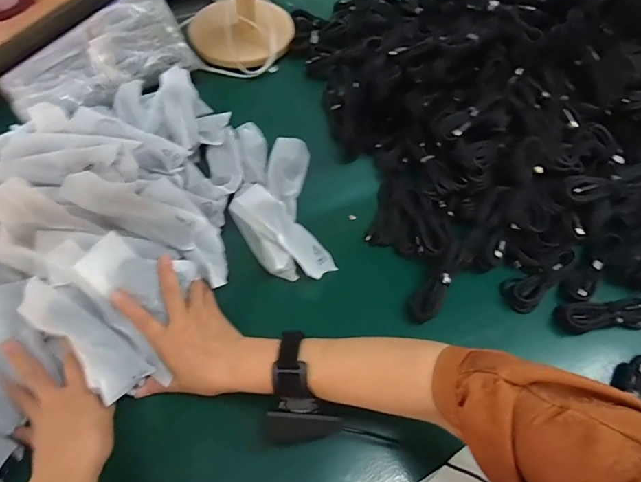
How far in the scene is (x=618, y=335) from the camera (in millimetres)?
494

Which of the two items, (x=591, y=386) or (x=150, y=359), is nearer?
(x=591, y=386)

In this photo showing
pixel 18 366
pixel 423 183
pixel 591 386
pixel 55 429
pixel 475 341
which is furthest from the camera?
pixel 423 183

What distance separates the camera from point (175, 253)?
0.483m

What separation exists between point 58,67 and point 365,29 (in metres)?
0.537

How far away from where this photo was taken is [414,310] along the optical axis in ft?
1.634

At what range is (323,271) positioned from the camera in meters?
0.503

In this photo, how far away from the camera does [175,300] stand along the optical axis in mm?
438

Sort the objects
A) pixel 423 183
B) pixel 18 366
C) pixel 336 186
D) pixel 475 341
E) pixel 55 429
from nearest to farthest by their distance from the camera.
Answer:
pixel 55 429
pixel 18 366
pixel 475 341
pixel 423 183
pixel 336 186

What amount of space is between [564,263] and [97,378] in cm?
56.2

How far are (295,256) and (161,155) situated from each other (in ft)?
0.774

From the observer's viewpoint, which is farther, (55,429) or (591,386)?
(55,429)

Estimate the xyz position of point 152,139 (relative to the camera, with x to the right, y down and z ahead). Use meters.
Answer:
(-0.230, -0.138, 0.547)

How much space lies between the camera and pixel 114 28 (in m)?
0.641

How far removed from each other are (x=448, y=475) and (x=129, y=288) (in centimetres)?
37.3

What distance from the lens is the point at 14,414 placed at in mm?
413

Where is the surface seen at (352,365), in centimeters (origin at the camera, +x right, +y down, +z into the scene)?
(2.8, 11.2, 36.2)

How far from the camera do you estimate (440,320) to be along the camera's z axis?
1.619 ft

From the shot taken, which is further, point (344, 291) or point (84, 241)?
point (344, 291)

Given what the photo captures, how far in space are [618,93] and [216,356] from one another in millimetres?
621

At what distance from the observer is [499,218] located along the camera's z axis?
52.8cm

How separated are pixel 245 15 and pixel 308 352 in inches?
24.37

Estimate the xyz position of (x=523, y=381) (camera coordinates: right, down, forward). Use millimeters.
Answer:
(144, 99, 289)
